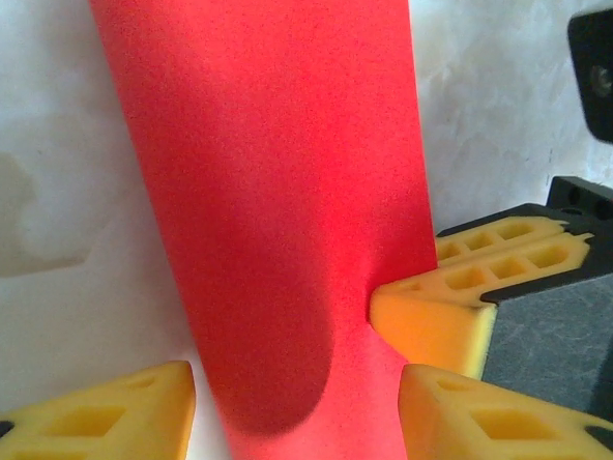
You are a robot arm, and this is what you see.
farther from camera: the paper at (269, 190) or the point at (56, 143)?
the paper at (269, 190)

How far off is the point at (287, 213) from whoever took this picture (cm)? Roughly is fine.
10 cm

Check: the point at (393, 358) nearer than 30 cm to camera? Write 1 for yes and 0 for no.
1

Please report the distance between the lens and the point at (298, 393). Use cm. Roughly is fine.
12 cm

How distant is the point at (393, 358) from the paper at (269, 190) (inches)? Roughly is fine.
3 in

